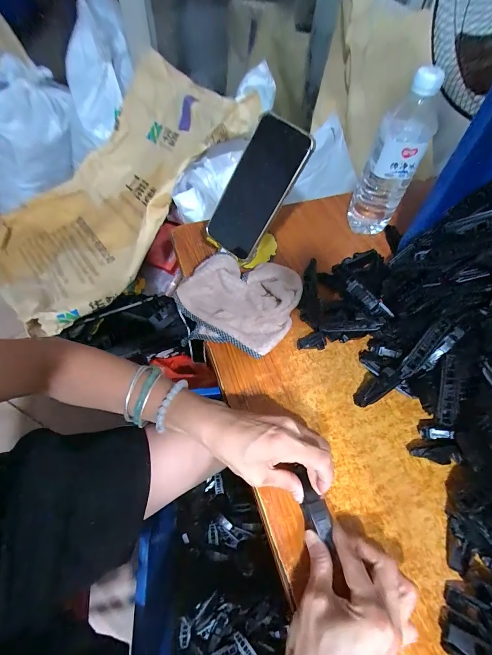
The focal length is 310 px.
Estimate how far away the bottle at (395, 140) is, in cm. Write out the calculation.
Opposite edges: (437, 66), (354, 233)
True size ≈ 26.6 cm
Size in pixels = √((437 − 354)² + (233 − 66)²) = 186 px
Distance = focal length × true size / size in pixels = 310 × 26.6 / 186 = 44.3 cm
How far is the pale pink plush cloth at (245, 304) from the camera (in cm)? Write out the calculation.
Opposite edges: (176, 289), (292, 324)
True size ≈ 15.7 cm
Size in pixels = √((292 − 176)² + (324 − 289)²) = 121 px
Distance = focal length × true size / size in pixels = 310 × 15.7 / 121 = 40.2 cm
